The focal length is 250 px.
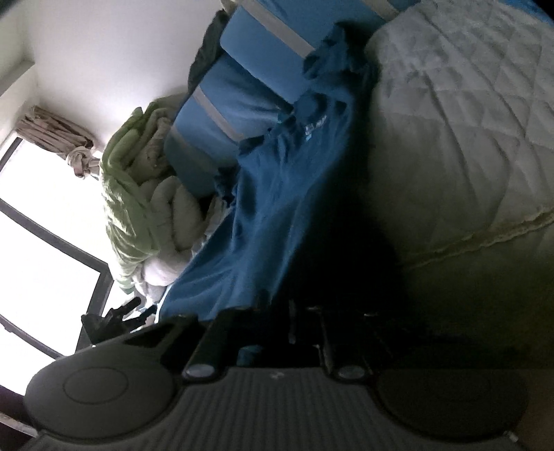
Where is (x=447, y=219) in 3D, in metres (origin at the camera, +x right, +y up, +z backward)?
(0.130, 0.010, -0.161)

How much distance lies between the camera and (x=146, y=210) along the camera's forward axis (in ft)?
2.932

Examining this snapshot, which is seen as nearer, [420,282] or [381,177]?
[420,282]

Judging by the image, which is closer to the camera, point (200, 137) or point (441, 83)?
point (441, 83)

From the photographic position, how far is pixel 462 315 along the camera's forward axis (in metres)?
0.129

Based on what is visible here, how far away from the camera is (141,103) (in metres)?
1.205

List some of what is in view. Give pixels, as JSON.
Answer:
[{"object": "bright window", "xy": [41, 226]}]

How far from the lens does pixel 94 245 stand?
1.505 metres

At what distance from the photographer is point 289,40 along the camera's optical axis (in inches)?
19.76

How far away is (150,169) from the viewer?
1.013 meters

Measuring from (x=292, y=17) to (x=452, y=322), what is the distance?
2.150 feet

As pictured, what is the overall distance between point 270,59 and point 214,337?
695 mm

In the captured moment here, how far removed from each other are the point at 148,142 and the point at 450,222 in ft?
4.093

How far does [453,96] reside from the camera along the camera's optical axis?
181mm

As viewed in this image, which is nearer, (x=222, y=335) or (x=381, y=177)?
(x=222, y=335)

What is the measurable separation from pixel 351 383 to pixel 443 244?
0.503 feet

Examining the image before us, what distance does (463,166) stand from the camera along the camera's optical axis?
157 millimetres

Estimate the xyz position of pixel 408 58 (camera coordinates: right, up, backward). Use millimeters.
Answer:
(199, 258, -276)
